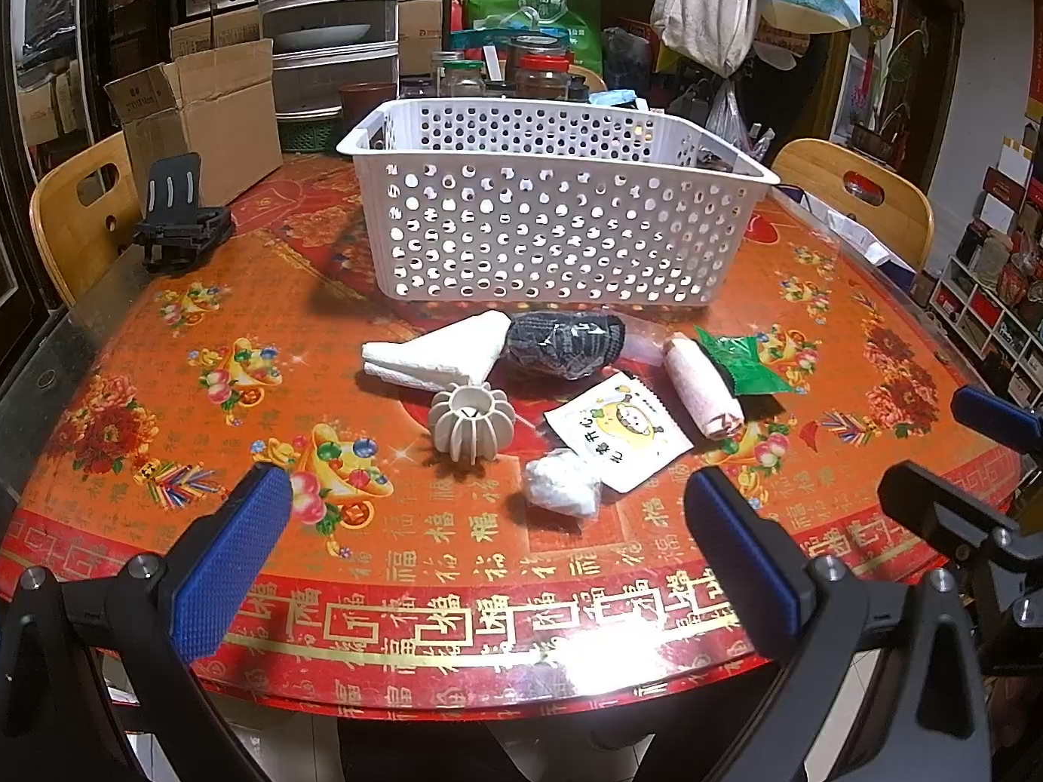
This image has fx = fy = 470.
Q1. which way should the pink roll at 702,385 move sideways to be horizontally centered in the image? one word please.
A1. left

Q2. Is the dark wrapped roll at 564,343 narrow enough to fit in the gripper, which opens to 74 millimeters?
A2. Yes.

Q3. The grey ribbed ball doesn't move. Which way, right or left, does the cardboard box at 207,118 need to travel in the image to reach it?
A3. right

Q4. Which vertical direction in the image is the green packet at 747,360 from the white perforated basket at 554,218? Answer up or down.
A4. down

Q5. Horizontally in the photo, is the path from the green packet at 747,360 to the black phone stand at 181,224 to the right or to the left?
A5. left

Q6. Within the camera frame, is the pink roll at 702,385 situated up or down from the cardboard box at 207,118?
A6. down

